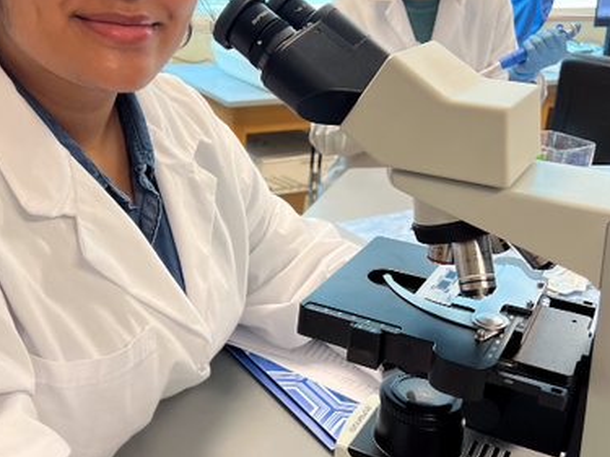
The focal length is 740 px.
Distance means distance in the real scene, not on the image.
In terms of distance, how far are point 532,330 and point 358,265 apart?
0.23 m

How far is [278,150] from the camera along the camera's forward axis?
3459 mm

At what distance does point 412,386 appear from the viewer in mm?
804

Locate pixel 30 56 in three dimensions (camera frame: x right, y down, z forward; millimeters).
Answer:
(-364, -228, 961)

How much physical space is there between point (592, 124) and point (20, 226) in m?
1.91

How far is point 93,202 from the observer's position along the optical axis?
3.14 feet

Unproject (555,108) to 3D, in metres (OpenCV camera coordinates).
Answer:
(0.80, -0.38, 2.44)

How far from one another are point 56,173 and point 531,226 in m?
0.59

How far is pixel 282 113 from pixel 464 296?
253 centimetres

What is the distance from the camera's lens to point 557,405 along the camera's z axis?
2.25ft

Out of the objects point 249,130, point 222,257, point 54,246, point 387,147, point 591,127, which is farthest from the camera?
point 249,130

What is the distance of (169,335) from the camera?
3.26 feet

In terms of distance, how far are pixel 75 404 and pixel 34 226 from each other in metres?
0.23

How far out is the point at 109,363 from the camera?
925 millimetres

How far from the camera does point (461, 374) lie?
720 mm

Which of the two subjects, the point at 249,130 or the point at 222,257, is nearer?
the point at 222,257

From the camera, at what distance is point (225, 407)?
1071 millimetres

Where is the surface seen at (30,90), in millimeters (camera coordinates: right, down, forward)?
(-385, -194, 1017)

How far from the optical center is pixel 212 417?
3.43 ft

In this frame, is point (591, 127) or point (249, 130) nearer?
point (591, 127)

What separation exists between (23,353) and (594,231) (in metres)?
0.59

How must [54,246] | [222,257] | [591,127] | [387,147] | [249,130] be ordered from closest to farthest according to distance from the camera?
[387,147], [54,246], [222,257], [591,127], [249,130]
